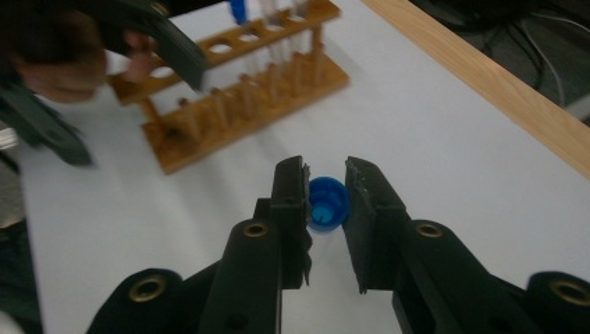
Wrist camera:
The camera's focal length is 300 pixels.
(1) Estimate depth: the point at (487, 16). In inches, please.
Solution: 56.2 inches
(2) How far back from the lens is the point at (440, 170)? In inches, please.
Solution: 12.5 inches
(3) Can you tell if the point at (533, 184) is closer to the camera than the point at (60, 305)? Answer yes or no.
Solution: No
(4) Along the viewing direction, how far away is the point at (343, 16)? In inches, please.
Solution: 18.0 inches
